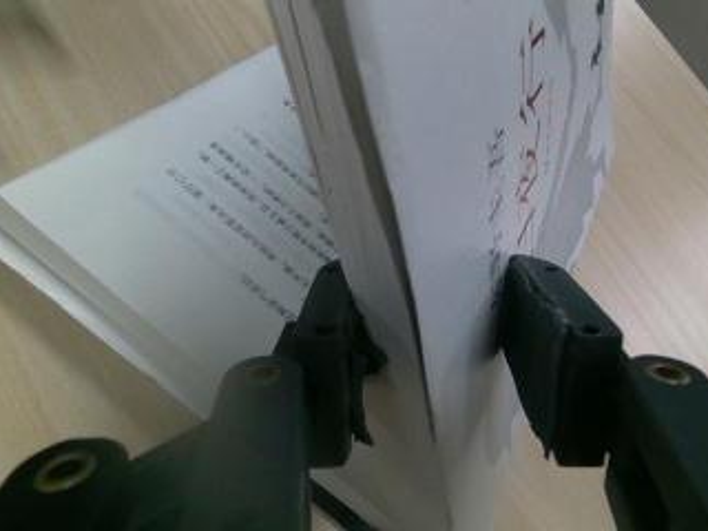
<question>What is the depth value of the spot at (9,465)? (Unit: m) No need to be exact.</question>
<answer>0.14 m.</answer>
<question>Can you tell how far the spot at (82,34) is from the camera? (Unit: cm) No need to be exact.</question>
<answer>20 cm.</answer>
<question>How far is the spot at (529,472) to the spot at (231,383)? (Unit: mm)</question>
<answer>160 mm.</answer>
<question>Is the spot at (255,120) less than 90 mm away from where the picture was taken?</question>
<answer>No.</answer>
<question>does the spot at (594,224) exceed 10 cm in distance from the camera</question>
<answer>Yes.</answer>
